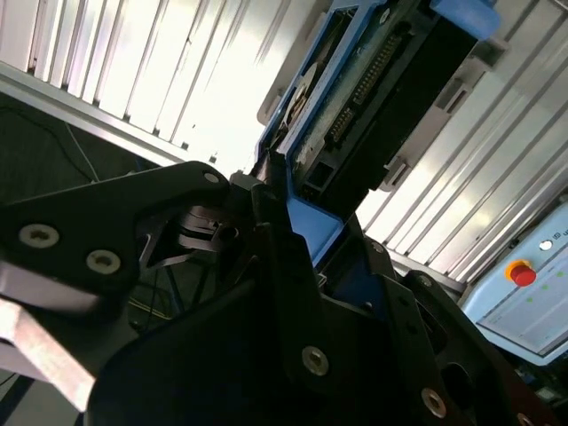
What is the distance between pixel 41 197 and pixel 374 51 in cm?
10.3

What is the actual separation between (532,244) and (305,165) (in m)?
0.487

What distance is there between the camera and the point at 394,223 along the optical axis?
514mm

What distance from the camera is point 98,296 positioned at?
0.200 feet

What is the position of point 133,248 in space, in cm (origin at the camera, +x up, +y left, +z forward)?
(-0.8, 3.1, 7.2)

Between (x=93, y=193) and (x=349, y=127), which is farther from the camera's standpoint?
(x=349, y=127)

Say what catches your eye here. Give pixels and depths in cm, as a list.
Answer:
- disk (377, 71): 11.3 cm

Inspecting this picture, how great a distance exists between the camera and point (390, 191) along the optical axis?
488 millimetres

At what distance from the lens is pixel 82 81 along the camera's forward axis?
431 millimetres

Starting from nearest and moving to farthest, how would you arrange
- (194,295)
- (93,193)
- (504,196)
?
(93,193) < (504,196) < (194,295)

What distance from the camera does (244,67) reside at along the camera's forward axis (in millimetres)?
420

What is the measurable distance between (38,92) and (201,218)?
0.463 meters

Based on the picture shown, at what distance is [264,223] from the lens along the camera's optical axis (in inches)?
3.80

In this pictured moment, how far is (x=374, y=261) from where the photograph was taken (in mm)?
116

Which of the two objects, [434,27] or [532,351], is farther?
[532,351]

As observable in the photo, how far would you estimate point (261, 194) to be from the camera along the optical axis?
0.113 metres

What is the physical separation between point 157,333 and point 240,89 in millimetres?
408

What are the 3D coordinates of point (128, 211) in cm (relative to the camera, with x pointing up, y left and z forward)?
(0.0, 3.5, 8.0)
